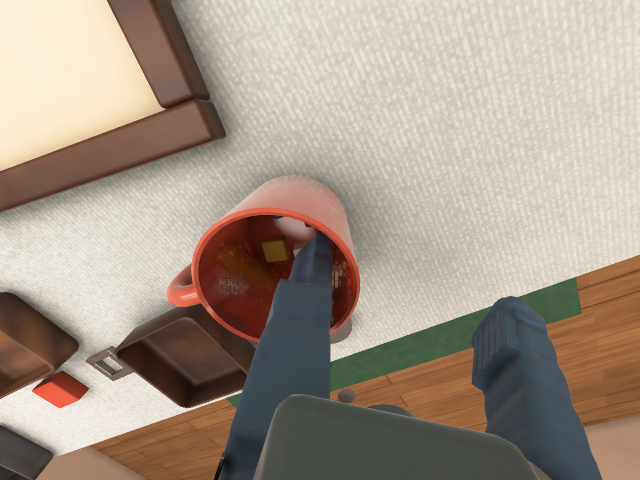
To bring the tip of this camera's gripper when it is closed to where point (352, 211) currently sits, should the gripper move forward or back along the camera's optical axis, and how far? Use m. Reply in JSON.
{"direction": "forward", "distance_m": 0.020}

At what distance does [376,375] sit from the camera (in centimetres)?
136.4

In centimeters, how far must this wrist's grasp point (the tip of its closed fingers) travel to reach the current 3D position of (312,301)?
6.6

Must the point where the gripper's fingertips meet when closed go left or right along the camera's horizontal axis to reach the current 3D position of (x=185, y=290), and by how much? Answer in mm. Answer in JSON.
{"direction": "left", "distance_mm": 73}

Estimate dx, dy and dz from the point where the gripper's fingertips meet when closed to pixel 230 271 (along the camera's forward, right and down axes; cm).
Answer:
(-0.8, -5.5, 0.7)

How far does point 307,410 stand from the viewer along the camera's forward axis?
0.090 ft

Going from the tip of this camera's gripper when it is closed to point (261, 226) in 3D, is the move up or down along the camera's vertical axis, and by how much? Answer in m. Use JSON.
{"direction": "up", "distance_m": 0.021}

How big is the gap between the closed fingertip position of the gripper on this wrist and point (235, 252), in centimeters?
5.6

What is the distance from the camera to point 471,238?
176 millimetres

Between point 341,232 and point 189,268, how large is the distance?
10.4 centimetres

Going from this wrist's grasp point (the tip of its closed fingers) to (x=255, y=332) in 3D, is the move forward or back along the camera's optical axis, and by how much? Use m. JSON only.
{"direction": "back", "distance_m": 0.020}

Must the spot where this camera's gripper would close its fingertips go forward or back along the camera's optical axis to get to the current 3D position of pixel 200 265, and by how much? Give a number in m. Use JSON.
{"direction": "back", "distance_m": 0.039}

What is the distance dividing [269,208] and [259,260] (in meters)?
0.09

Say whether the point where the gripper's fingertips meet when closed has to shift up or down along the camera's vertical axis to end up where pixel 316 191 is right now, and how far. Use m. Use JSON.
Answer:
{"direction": "up", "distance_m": 0.037}

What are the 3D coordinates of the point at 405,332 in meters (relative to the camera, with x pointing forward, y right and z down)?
(0.218, 0.075, 0.081)

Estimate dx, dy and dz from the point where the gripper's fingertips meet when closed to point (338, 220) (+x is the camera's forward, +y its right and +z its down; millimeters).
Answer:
(-31, 5, -21)

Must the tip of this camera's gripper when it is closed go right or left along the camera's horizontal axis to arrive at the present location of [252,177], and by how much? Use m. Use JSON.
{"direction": "left", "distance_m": 0.048}

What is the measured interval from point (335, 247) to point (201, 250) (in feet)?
0.31

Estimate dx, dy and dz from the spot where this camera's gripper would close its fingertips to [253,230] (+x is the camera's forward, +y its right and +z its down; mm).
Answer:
(23, -50, -18)

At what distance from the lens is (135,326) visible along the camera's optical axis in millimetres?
229
